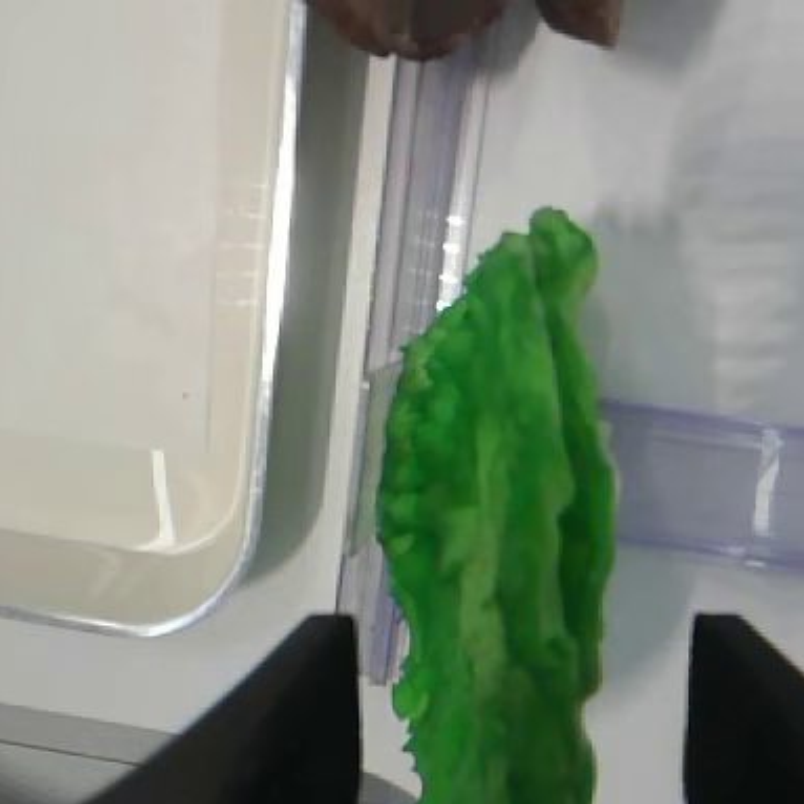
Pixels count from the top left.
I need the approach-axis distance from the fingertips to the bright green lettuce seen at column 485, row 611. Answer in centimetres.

4 cm

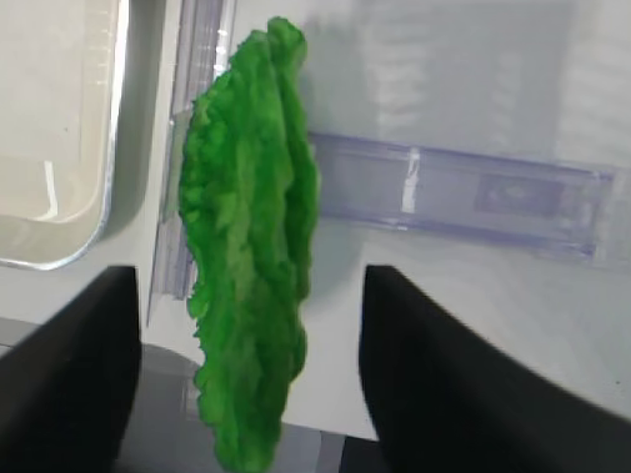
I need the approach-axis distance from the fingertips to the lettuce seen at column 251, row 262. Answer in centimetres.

4 cm

